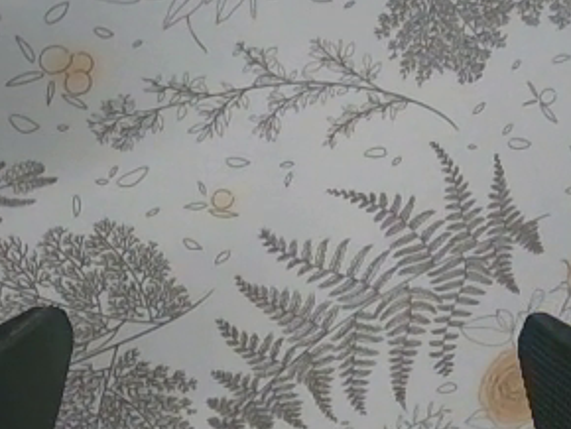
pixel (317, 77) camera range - 11 in.
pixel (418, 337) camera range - 12 in.
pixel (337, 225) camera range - 11 in.
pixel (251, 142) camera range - 11 in.
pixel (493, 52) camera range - 11 in.
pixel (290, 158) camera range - 11 in.
